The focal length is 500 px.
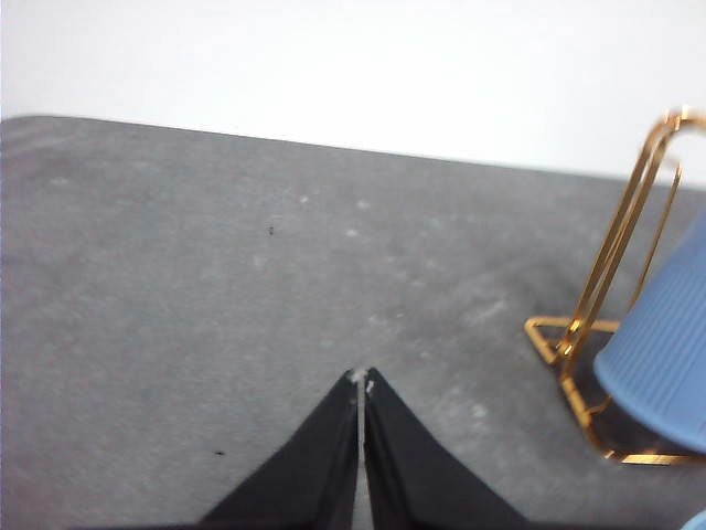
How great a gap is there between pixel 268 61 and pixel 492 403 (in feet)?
1.714

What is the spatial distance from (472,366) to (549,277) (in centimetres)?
17.0

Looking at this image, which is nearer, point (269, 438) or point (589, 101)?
point (269, 438)

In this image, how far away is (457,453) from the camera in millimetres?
275

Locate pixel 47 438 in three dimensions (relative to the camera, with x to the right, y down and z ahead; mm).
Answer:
(-154, 85, 247)

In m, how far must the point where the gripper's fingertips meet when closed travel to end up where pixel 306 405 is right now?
0.176

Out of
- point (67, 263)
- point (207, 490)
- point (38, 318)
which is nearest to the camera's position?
point (207, 490)

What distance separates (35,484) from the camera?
226mm

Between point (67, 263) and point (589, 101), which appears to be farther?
point (589, 101)

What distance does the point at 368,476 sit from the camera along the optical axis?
4.90 inches

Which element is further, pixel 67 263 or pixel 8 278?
pixel 67 263

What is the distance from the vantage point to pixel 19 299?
1.092ft

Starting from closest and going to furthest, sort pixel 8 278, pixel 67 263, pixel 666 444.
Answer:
pixel 666 444 < pixel 8 278 < pixel 67 263

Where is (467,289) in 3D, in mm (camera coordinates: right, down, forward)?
(90, 21, 426)

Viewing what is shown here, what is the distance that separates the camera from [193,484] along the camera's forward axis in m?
0.237

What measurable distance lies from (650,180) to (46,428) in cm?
34.1

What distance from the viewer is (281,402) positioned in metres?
0.288

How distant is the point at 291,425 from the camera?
0.275 m

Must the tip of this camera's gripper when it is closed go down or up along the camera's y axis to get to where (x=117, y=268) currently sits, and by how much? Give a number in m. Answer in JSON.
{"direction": "up", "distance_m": 0.027}

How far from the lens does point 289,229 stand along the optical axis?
0.475 m

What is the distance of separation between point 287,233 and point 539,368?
0.247 metres

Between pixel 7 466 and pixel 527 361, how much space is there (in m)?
0.308

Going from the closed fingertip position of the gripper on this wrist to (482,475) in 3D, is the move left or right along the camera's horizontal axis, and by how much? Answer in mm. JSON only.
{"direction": "right", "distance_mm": 63}

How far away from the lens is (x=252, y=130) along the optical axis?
689 mm

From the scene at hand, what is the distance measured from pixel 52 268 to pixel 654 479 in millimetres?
415

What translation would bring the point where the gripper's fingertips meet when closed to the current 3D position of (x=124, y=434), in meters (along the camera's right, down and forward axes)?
(-0.121, 0.056, 0.133)

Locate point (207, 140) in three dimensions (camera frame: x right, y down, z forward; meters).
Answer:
(-0.200, -0.163, 0.656)
